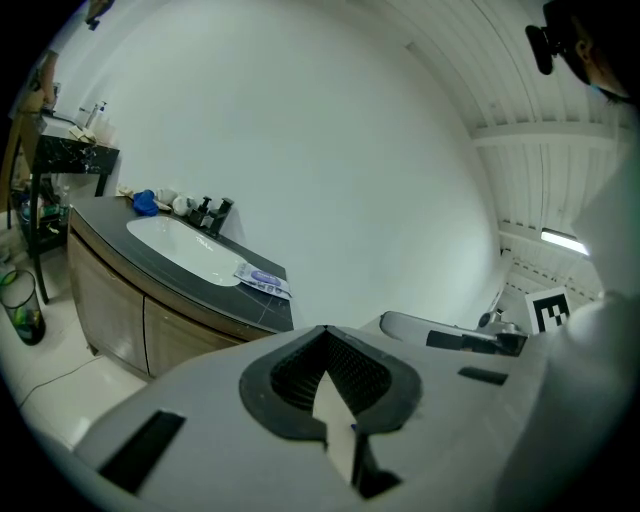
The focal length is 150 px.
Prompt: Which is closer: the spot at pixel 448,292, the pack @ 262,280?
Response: the pack @ 262,280

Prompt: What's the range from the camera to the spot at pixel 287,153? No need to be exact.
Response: 63 centimeters

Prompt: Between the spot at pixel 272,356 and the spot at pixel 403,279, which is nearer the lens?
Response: the spot at pixel 272,356

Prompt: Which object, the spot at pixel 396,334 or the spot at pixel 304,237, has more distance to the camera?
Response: the spot at pixel 304,237

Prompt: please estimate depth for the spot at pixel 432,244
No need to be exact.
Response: 105 centimeters

